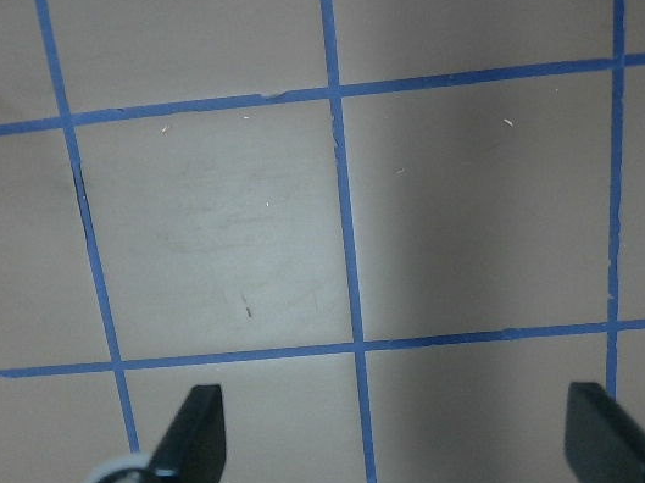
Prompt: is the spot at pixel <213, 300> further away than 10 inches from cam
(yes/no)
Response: yes

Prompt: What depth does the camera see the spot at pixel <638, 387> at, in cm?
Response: 51.6 centimeters

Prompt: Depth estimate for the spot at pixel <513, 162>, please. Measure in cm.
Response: 49.0 centimeters

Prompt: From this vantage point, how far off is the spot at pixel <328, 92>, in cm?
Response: 49.2 centimeters

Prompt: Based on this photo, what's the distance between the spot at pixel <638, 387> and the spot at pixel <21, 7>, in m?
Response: 0.651 meters

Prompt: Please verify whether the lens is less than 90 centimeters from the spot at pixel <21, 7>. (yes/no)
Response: yes

